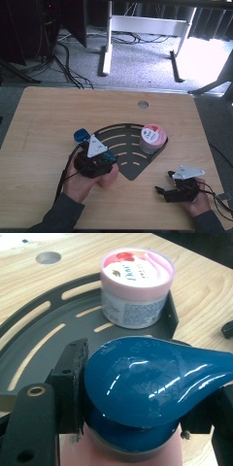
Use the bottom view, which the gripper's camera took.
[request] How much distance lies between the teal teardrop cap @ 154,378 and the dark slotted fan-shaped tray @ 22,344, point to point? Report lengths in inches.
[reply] 9.4in.
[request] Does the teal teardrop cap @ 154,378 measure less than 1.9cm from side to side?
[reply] No.
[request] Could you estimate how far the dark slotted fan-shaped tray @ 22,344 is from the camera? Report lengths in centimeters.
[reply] 27.4cm.
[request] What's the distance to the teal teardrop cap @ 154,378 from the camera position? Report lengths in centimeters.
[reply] 7.4cm.
